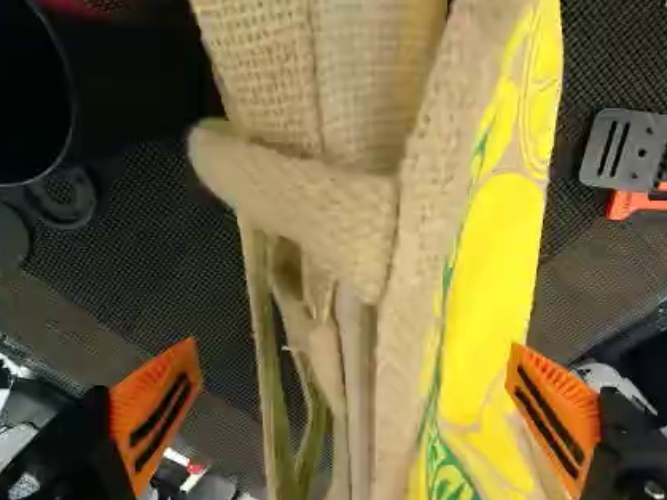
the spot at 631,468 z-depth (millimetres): 104
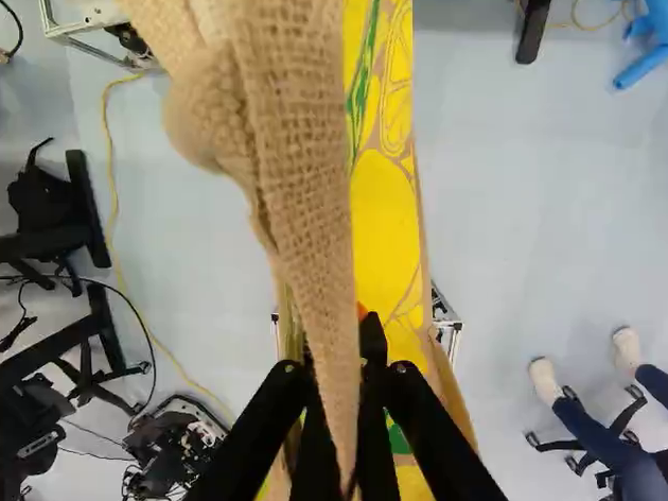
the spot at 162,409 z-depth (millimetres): 1508
